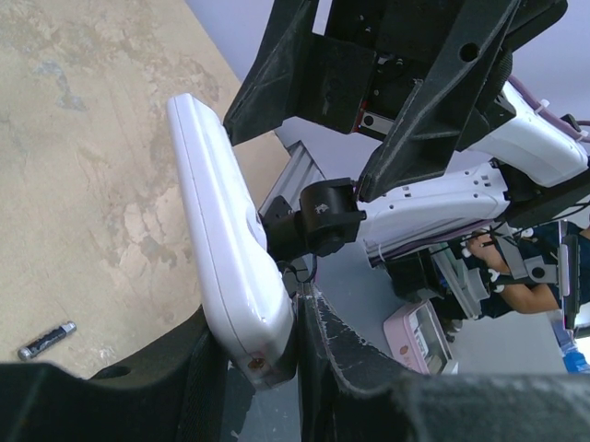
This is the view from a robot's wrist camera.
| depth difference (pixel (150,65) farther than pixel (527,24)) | 26.9 cm |
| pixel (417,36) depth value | 20.2 cm |
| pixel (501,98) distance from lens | 35.5 cm |
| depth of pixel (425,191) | 50.4 cm |
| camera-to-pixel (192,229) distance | 12.0 cm |
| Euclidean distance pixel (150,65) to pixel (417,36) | 42.8 cm |
